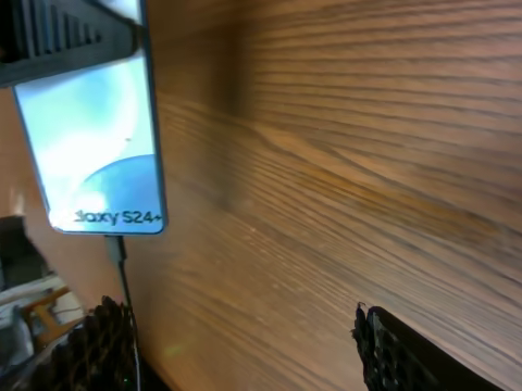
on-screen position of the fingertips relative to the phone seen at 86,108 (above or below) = below
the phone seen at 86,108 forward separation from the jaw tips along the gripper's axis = 5 in
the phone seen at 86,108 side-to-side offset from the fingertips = 4 in left
